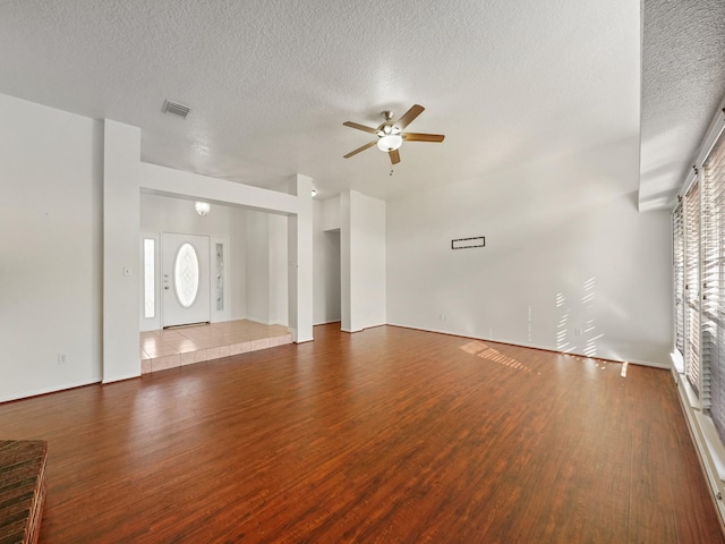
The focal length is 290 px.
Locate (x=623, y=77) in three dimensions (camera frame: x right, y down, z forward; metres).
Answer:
(2.37, -1.76, 2.62)

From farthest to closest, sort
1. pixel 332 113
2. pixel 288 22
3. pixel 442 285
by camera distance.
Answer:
pixel 442 285, pixel 332 113, pixel 288 22

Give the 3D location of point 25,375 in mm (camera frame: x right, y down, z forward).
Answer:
(-3489, 1073, 2984)

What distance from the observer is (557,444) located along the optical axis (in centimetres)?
215

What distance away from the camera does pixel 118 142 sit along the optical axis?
342 cm

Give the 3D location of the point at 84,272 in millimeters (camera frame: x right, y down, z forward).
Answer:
(-3194, 7, 3311)

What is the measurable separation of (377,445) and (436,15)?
3.09 metres

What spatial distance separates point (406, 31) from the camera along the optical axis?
2.12 metres

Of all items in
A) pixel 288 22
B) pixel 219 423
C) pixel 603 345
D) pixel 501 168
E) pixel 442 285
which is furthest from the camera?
pixel 442 285

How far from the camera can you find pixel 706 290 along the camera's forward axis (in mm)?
2164

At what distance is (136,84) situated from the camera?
2723 mm

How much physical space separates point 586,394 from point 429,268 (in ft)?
12.0

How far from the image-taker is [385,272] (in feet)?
23.5

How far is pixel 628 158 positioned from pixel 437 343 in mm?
3820

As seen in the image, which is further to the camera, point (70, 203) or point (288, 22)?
point (70, 203)

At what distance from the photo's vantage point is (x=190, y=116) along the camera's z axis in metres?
3.29

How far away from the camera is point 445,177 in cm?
541

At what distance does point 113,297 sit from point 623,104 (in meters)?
6.06

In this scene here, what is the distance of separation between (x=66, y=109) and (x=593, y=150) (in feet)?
21.9

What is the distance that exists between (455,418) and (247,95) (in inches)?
144

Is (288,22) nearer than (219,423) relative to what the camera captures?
Yes

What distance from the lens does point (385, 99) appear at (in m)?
2.92

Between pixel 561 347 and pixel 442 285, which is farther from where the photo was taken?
pixel 442 285
